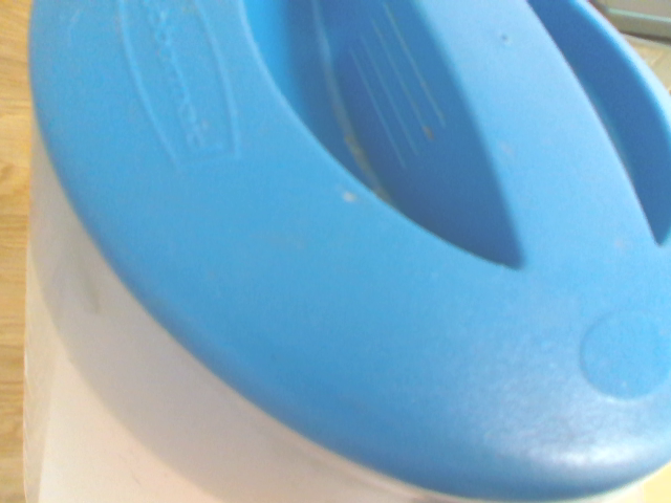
The distance between the lens and the point at x=18, y=443 is 10.6 inches.
The point at x=16, y=357 has a depth from the camera of 11.0 inches.
A straight line from the point at x=18, y=443 to the point at x=16, y=357 would be 1.4 inches long.
